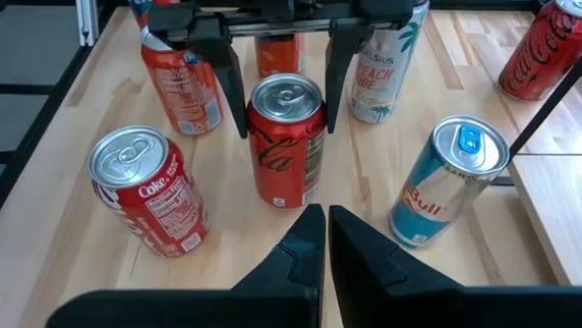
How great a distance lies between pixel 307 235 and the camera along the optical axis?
80 mm

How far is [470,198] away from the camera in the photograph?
0.772ft

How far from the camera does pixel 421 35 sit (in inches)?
20.73

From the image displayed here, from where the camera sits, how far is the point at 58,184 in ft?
1.196

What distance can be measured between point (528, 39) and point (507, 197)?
0.200 meters

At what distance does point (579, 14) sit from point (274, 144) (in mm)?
364

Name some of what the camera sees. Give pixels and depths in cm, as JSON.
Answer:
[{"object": "red Coca-Cola can", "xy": [286, 138], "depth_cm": 24.3}]

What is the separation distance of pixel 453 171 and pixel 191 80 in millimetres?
256

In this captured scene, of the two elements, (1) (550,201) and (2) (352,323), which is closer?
(2) (352,323)

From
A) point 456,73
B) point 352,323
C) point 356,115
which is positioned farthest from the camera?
point 456,73

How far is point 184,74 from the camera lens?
32.7cm

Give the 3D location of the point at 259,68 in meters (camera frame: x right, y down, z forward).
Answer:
(-0.042, -0.131, 0.456)

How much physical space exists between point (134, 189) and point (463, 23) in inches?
22.43

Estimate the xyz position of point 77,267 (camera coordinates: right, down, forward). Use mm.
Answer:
(-198, 96, 310)

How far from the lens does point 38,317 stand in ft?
0.935

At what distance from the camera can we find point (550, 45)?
36.6 centimetres

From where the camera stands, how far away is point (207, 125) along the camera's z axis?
391mm

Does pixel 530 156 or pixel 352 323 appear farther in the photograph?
pixel 530 156
